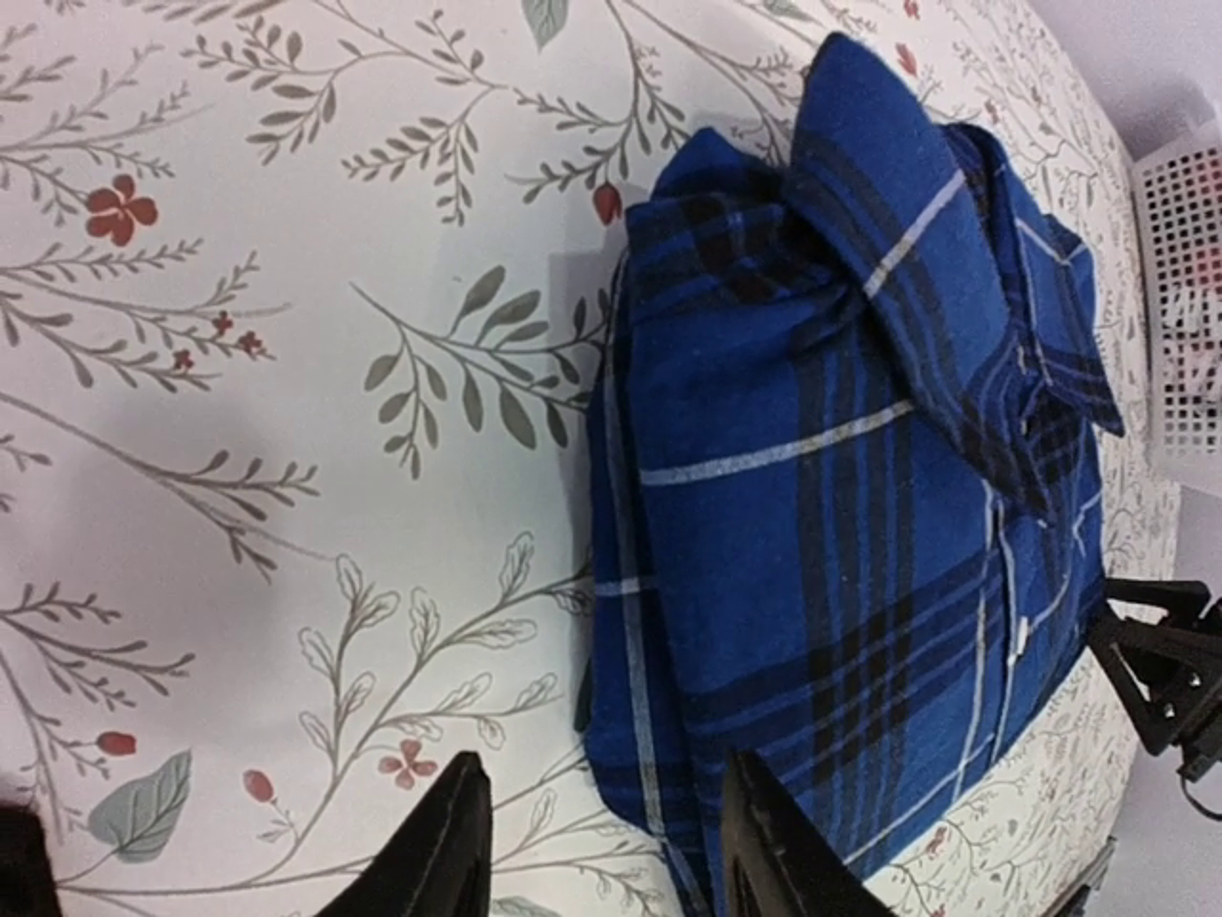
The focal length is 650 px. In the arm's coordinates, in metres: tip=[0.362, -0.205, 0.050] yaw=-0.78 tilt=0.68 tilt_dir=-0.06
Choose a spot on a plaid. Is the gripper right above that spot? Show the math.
Plaid: at (850, 396)
Spot straight below the gripper: (491, 682)
Error right in the image ≈ 0.057 m
Error up in the image ≈ 0.062 m
Image right, in the arm's axes = (cos(yaw), sin(yaw)) = (cos(-0.78), sin(-0.78)) = (0.711, -0.703)
Image up, in the arm's axes = (-sin(yaw), cos(yaw)) = (0.703, 0.711)
Move = error right × image right + error up × image up = 0.057 × (0.711, -0.703) + 0.062 × (0.703, 0.711) = (0.084, 0.004) m
New position = tip + move = (0.362, -0.205) + (0.084, 0.004) = (0.446, -0.201) m
Distance to move = √(0.084² + 0.004²) = 0.084 m
Lined up (within 0.02 m)? 0.084 ≥ 0.02, so no
